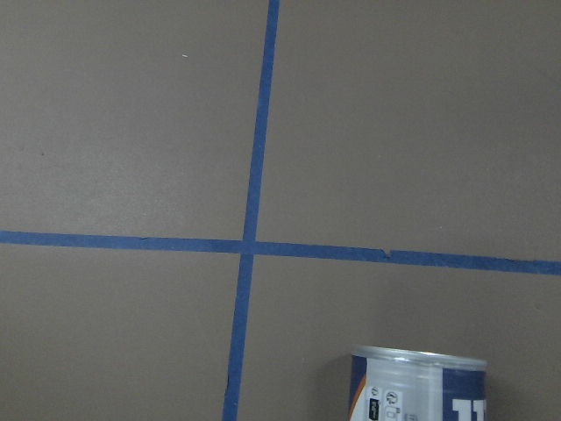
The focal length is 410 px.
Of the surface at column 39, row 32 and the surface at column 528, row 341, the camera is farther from the surface at column 39, row 32.
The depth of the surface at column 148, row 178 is 33.4cm.
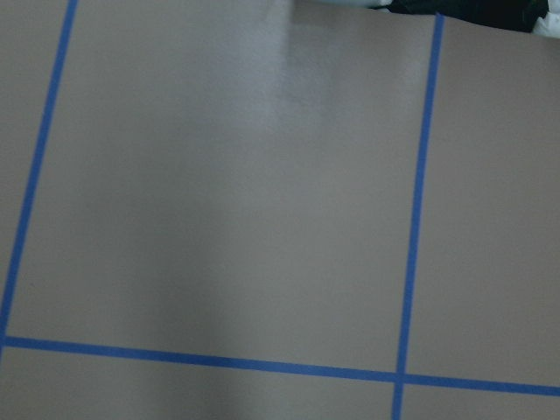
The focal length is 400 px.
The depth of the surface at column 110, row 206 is 41.2cm.
